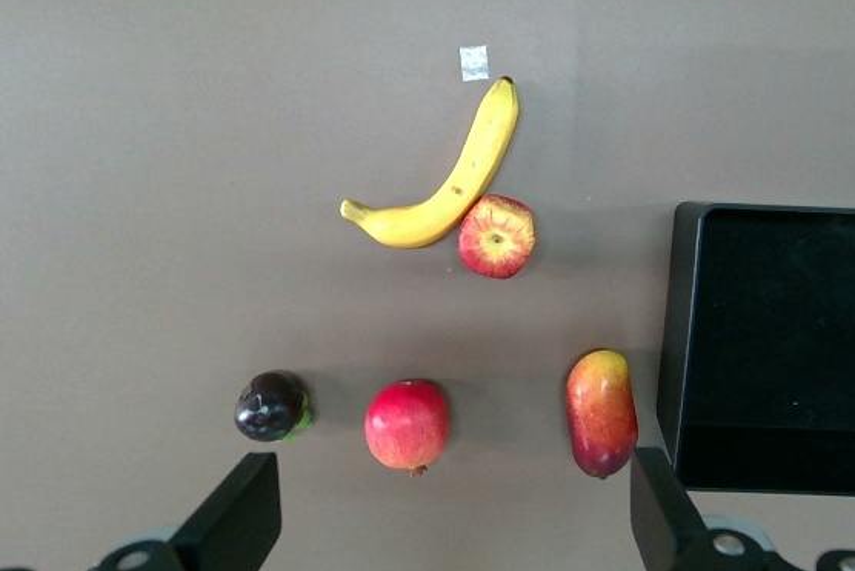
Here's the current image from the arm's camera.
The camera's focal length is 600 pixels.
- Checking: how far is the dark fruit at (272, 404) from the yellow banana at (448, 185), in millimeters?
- 257 mm
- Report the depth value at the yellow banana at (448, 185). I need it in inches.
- 20.5 in
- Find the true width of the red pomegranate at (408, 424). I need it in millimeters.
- 77 mm
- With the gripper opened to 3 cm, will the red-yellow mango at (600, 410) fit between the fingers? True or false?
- false
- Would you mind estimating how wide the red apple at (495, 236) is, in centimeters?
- 6.4 cm
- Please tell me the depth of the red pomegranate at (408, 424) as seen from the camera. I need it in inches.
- 20.7 in
